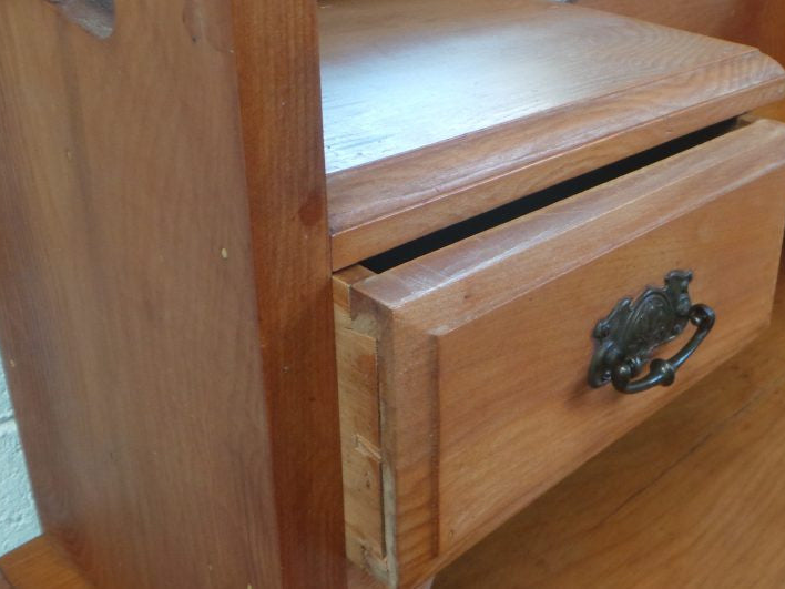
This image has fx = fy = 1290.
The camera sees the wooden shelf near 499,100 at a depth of 54.4 cm.
